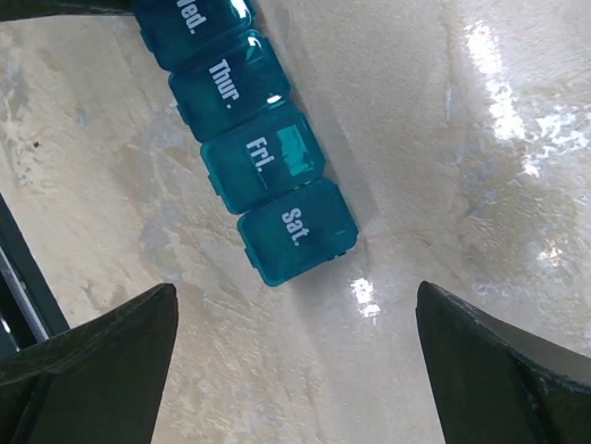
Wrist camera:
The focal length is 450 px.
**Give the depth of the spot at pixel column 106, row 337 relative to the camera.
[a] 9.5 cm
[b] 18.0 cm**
[a]

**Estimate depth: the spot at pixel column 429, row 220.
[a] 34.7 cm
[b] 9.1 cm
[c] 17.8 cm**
[c]

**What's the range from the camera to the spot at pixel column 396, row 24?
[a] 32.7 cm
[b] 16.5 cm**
[b]

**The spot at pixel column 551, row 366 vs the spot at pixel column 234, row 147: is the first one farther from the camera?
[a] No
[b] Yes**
[a]

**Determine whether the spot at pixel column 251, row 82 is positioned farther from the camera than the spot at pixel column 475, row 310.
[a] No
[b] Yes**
[b]

